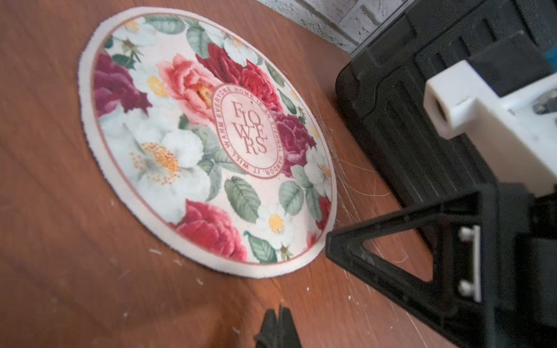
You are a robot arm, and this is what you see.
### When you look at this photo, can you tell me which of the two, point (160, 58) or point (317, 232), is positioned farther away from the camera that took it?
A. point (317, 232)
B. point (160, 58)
A

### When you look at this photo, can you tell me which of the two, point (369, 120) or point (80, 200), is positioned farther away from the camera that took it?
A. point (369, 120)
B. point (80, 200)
A

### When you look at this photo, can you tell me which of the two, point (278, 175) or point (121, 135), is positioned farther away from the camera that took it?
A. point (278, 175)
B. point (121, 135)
A

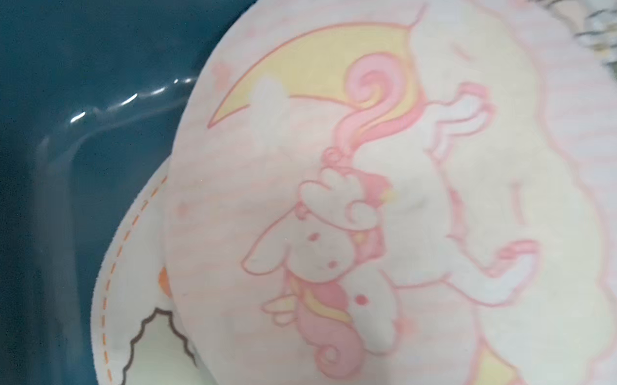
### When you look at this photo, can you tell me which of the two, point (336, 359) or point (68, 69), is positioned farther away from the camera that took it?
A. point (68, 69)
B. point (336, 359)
A

